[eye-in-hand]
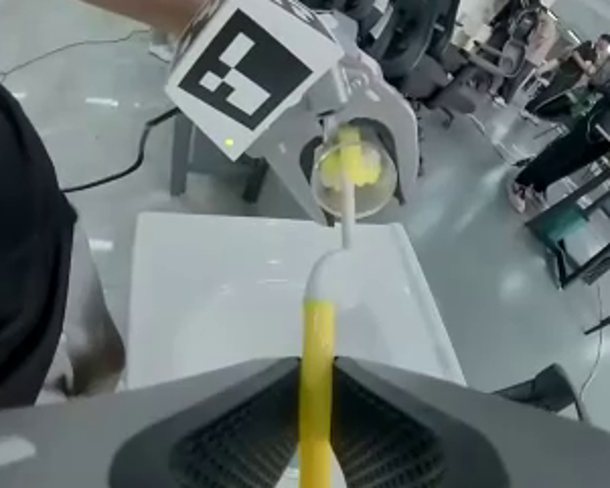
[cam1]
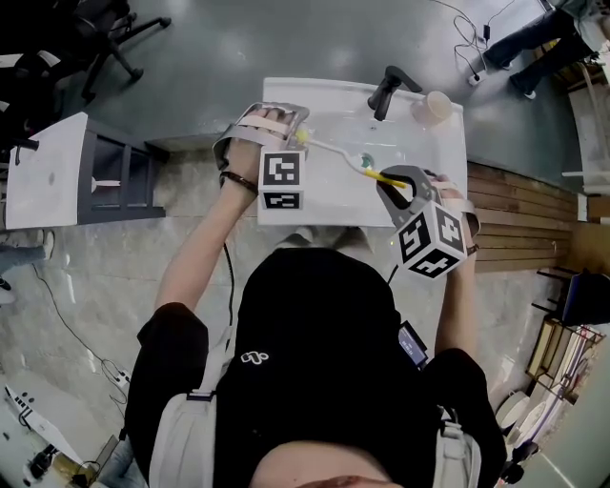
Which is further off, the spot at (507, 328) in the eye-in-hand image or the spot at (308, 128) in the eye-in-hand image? The spot at (507, 328) in the eye-in-hand image, by depth.
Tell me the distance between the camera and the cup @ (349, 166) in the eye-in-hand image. About 8.0 inches.
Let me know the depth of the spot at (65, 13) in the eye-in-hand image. 67.0 inches or so.
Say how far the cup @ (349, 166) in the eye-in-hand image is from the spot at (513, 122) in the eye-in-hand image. It comes to 148.7 inches.
